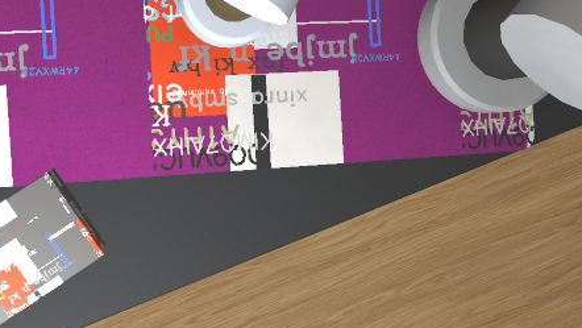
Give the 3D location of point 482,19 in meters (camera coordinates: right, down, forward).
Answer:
(0.150, -0.114, 0.613)

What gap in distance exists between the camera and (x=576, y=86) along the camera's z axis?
52.1 centimetres

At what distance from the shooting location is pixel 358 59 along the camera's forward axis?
0.66 m

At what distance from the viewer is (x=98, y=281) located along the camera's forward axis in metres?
0.61

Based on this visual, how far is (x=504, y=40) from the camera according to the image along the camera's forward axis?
0.54 metres

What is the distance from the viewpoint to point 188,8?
1.941 ft

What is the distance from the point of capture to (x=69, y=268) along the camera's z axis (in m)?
0.54

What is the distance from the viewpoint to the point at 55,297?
0.61 metres

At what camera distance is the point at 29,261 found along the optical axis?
20.94 inches

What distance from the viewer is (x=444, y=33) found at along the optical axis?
640mm
